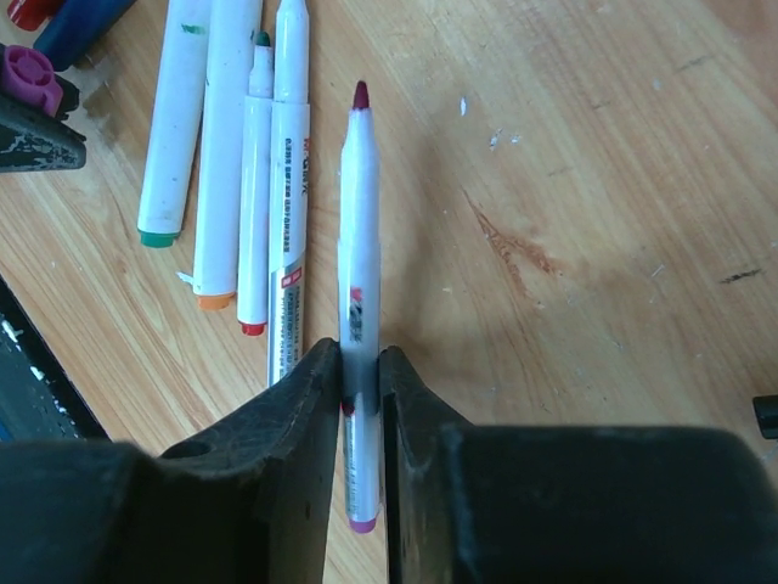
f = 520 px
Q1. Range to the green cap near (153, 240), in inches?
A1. 7 inches.

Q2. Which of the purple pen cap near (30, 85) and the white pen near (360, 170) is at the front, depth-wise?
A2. Closer: the white pen

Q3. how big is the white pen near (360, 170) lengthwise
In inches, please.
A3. My estimate is 5 inches.

